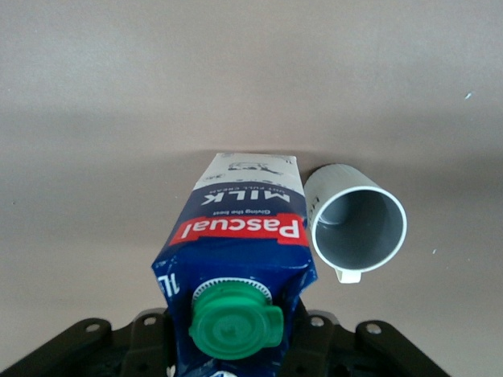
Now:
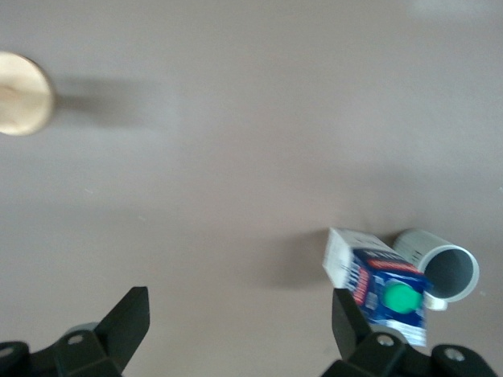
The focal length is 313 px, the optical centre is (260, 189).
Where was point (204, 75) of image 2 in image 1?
out of view
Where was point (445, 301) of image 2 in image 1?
[360, 272]
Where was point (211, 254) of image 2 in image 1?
[43, 211]
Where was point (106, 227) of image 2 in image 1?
out of view
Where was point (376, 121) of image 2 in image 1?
out of view
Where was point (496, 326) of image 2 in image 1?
[451, 293]
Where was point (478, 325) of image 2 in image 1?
[427, 292]
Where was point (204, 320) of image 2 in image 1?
[55, 298]
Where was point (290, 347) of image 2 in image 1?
hidden
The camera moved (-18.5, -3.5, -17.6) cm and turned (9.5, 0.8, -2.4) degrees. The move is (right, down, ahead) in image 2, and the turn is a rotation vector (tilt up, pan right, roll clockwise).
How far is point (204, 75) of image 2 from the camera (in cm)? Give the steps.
Match in image 1: out of view, so can't triangulate
Depth ≈ 49.5 cm
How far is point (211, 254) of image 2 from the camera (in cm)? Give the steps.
Match in image 1: (43, 211)
Lens distortion: small
Without the rotation = (43, 211) rotated by (-9.5, -0.8, 2.4) degrees = (29, 255)
Parallax in x = 29 − 211 = -182 px
Pixels from centre = 29 − 260 = -231 px
Depth = (focal length × move right − pixels from centre × move ahead) / parallax = (313 × (-18.5) − (-231) × (-17.6)) / (-182) = (-5790.5 − 4065.6) / (-182) = -9856.1 / (-182) = 54.2 cm
